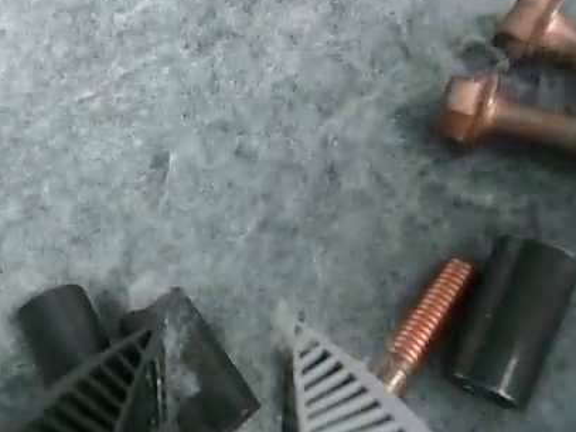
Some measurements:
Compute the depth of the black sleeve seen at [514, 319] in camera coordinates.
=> I'd estimate 13.0 centimeters.
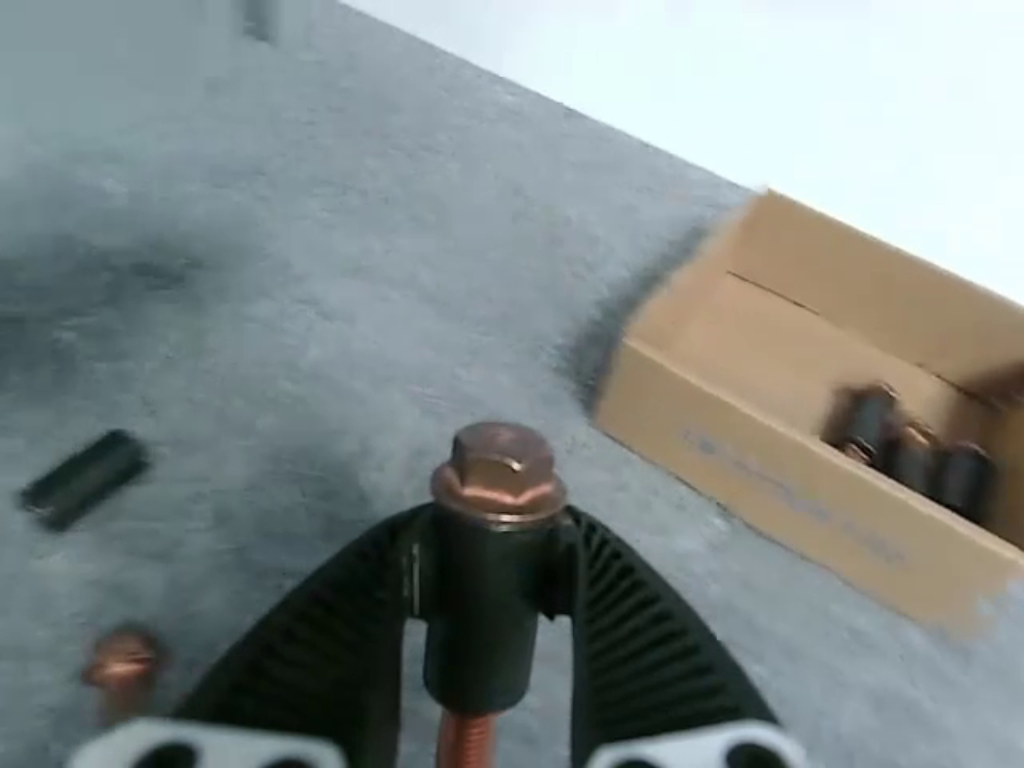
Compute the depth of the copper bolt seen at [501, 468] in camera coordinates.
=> I'd estimate 11.4 centimeters.
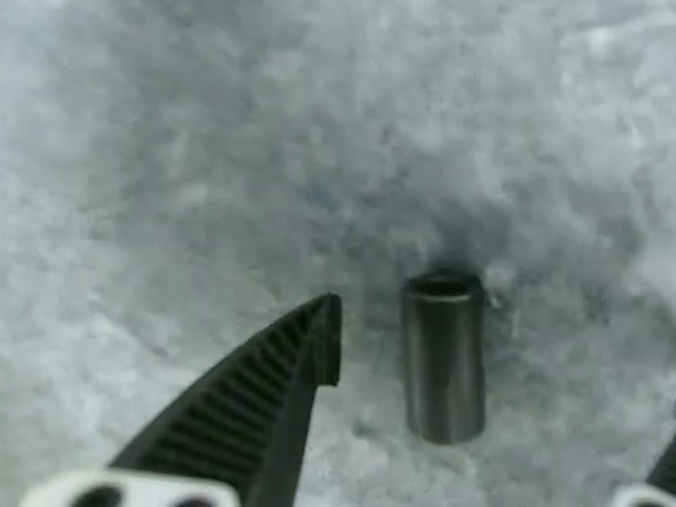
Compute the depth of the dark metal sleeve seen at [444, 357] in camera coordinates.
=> I'd estimate 12.5 centimeters.
